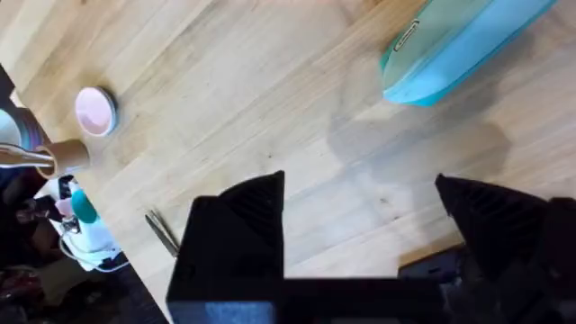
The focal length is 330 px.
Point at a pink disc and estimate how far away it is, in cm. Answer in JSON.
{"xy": [94, 110], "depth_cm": 56.1}
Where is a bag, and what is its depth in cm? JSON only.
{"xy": [459, 40], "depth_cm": 27.4}
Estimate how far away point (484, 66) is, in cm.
34.1
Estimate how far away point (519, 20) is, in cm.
27.5
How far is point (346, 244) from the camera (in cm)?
44.3
